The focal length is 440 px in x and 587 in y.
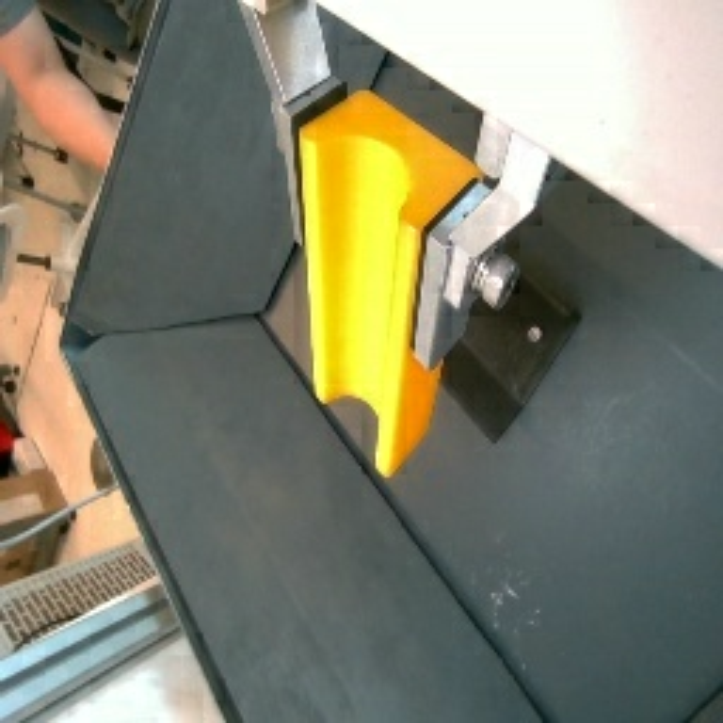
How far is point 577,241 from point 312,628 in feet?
1.162

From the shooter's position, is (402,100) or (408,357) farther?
(402,100)

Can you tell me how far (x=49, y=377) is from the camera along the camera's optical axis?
225.6cm

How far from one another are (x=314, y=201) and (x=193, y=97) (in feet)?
1.330

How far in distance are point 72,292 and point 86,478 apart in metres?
1.844

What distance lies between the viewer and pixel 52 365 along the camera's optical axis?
2.230 metres

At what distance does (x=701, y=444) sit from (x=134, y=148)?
57.4 cm

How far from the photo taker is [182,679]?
461 millimetres

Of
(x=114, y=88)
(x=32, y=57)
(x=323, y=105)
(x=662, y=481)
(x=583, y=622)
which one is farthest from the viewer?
(x=114, y=88)

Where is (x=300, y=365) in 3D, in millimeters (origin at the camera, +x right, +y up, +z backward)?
(-64, -4, -534)

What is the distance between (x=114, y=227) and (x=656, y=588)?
23.65 inches

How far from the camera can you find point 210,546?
444mm

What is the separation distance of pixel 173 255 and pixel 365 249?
441mm

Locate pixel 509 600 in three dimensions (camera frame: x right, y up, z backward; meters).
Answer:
(0.145, -0.166, -0.406)

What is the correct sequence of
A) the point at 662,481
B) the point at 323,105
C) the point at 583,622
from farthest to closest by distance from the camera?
the point at 583,622
the point at 662,481
the point at 323,105

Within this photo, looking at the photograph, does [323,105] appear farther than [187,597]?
No

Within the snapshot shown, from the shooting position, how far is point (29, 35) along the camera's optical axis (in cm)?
74.2

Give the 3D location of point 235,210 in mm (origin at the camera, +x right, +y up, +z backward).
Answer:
(-137, 132, -512)

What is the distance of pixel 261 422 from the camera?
50.2 cm

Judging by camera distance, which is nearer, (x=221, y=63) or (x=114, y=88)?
(x=221, y=63)

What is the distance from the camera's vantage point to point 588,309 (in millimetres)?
372

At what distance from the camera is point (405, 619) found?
0.415 m

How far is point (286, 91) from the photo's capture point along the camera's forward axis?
5.12 inches
